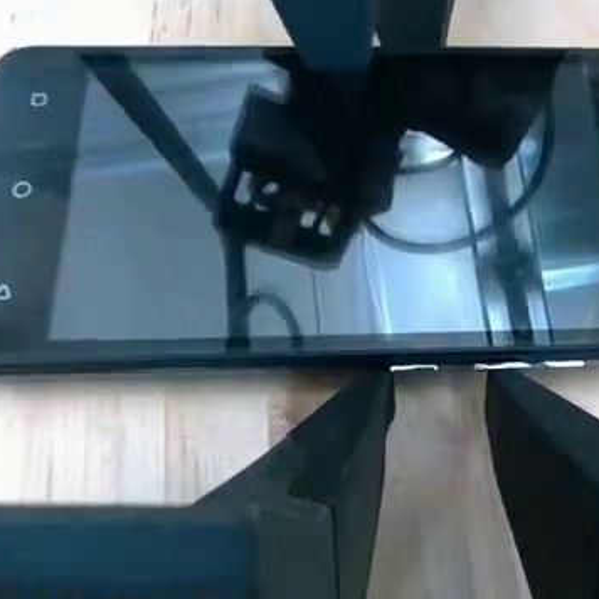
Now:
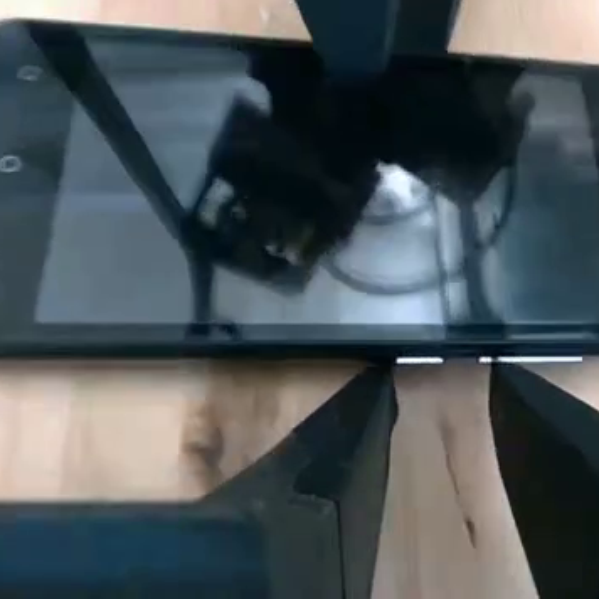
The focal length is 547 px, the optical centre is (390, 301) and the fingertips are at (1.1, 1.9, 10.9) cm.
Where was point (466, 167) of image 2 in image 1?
[479, 147]
